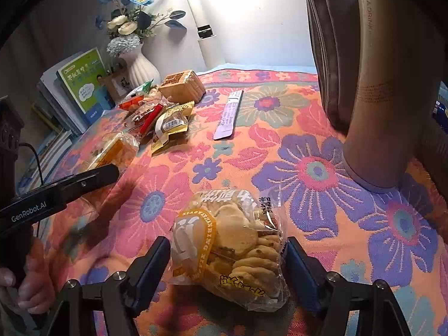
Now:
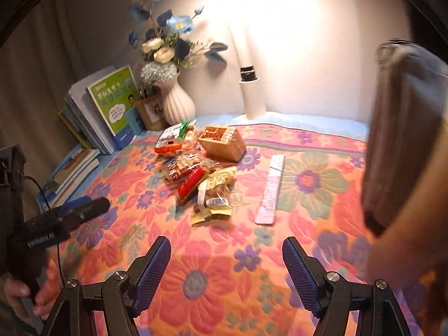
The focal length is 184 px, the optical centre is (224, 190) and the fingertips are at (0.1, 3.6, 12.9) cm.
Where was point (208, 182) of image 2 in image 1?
[166, 114]
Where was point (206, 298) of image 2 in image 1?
[163, 217]
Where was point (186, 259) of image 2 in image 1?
[144, 185]
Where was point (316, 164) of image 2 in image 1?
[275, 92]
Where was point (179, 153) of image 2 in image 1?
[142, 104]
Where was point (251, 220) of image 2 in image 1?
[209, 139]
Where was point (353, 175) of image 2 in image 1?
[314, 95]
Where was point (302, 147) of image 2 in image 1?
[260, 82]
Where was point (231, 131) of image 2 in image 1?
[188, 73]
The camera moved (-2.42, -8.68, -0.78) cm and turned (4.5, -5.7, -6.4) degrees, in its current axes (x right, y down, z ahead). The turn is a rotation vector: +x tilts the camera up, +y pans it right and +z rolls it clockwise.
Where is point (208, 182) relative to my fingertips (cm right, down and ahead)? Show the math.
Same point in image 1: (166, 114)
Lens distortion: too large to triangulate
Depth ≈ 26.1 cm
Right of the camera = (x − centre x) × depth ÷ focal length = (208 − 224) × 26.1 ÷ 184 = -2.3 cm
Down from the camera = (y − centre y) × depth ÷ focal length = (182 − 190) × 26.1 ÷ 184 = -1.1 cm
From the fingertips = (right, down, depth) − fingertips = (-2.3, -1.1, 26.1) − (0.1, 3.6, 12.9) = (-2.4, -4.7, 13.2) cm
Between the fingers? no
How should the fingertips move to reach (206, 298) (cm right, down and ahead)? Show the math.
Same point in image 1: (163, 217)
Lens distortion: too large to triangulate
Depth ≈ 17.8 cm
Right of the camera ≈ -2.0 cm
Down from the camera ≈ 12.0 cm
From the fingertips = (right, down, depth) − fingertips = (-2.0, 12.0, 17.8) − (0.1, 3.6, 12.9) = (-2.1, 8.4, 4.9) cm
Between the fingers? no
